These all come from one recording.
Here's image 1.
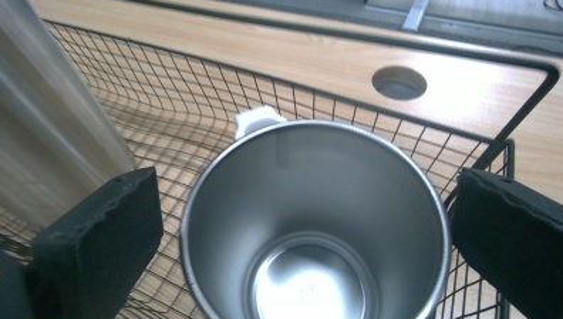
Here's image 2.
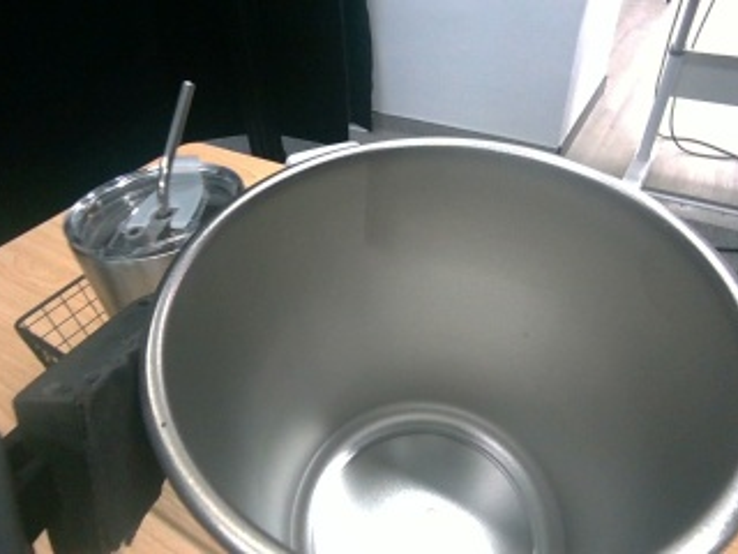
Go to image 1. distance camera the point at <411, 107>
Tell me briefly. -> Depth: 10.8 inches.
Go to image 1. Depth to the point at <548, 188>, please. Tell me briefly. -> About 8.6 inches.
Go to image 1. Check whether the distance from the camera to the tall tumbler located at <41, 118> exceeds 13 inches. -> No
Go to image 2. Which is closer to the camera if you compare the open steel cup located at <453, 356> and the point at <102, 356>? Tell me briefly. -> The point at <102, 356>, by the look of it.
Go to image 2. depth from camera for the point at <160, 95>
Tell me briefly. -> Roughly 52.3 inches from the viewpoint.
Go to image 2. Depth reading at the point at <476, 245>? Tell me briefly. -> About 4.0 inches.
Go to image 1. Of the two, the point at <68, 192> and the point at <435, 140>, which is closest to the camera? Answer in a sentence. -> The point at <68, 192> is closer.
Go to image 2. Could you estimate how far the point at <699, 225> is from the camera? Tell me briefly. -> Looks like 62.7 inches.
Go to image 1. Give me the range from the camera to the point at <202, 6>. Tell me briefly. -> Roughly 16.1 inches.
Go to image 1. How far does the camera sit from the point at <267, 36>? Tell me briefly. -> Close to 14.1 inches.
